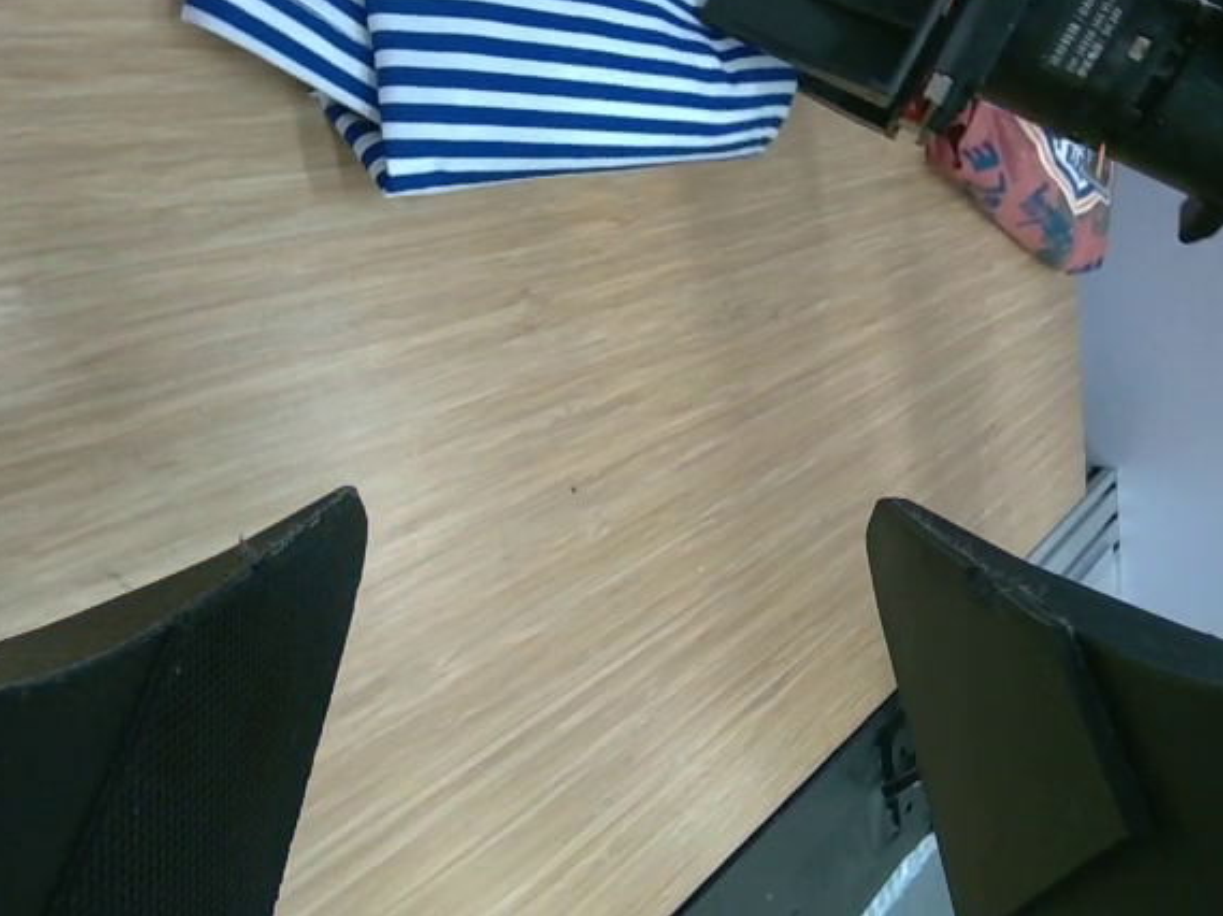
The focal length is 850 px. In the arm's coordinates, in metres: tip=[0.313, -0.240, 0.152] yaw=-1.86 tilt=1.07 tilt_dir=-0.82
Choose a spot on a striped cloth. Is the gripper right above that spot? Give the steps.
Striped cloth: pixel (484, 35)
Spot straight below the gripper: (308, 460)
Gap right in the image: about 0.038 m
Gap up in the image: about 0.125 m
Image right, in the arm's axes = (cos(yaw), sin(yaw)) = (cos(-1.86), sin(-1.86)) = (-0.285, -0.958)
Image up, in the arm's axes = (-sin(yaw), cos(yaw)) = (0.958, -0.285)
Move = gap right * image right + gap up * image up = 0.038 * (-0.285, -0.958) + 0.125 * (0.958, -0.285) = (0.109, -0.072) m
New position = tip + move = (0.313, -0.240) + (0.109, -0.072) = (0.422, -0.312) m
Length of the move = sqrt(0.109^2 + (-0.072)^2) = 0.131 m
Lined up (within 0.02 m)? 0.131 >= 0.02, so no
